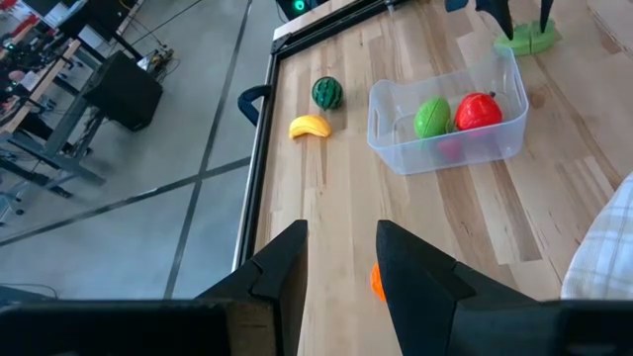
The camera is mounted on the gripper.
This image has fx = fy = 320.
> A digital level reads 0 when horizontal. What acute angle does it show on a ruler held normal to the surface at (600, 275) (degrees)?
80
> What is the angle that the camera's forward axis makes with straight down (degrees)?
44
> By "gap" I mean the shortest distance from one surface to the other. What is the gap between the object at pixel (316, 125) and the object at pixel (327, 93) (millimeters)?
19
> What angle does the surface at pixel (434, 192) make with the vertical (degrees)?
90
